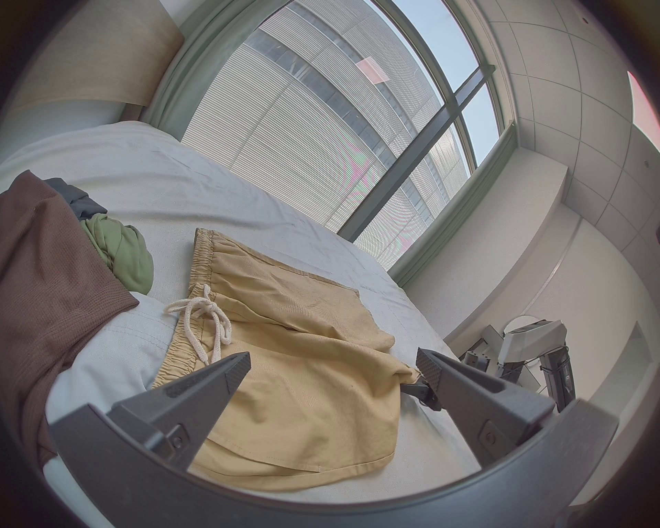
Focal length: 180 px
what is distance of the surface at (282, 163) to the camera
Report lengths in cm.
About 102.8 centimetres

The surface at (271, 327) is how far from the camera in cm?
About 22.7 centimetres

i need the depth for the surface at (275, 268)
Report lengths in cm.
About 39.0 centimetres

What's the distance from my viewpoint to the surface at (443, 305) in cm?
About 170.1 centimetres

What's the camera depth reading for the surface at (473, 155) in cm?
About 144.7 centimetres

